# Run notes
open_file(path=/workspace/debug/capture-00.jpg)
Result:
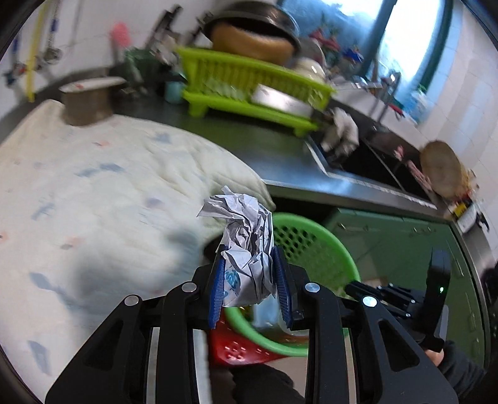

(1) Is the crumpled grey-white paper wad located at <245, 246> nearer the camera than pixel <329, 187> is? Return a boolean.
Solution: True
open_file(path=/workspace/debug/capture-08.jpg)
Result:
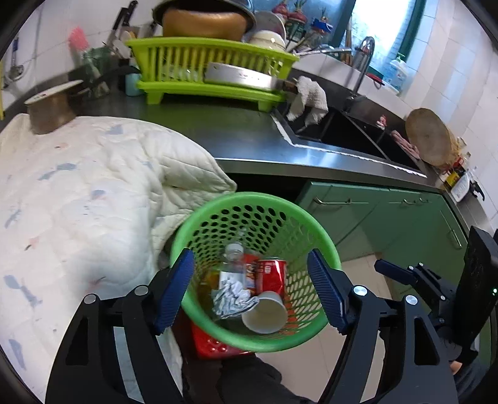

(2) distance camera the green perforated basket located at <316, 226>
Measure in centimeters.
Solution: 34.3cm.
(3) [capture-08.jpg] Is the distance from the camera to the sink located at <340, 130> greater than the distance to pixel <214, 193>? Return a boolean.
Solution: True
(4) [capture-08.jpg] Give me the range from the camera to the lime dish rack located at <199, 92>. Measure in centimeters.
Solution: 40.8cm.
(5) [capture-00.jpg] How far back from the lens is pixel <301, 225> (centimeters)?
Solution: 39.0cm.
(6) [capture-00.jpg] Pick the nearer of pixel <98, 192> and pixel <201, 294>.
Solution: Pixel <201, 294>.
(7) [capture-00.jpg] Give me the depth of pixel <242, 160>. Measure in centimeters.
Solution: 37.1cm.
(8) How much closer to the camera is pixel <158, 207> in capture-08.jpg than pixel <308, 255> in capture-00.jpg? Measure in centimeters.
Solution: 11.6cm.
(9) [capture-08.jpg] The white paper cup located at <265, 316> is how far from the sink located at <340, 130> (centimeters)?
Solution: 59.7cm.
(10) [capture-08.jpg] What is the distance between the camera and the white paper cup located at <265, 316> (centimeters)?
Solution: 28.2cm.
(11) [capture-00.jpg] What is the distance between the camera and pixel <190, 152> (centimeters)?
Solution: 32.2cm.
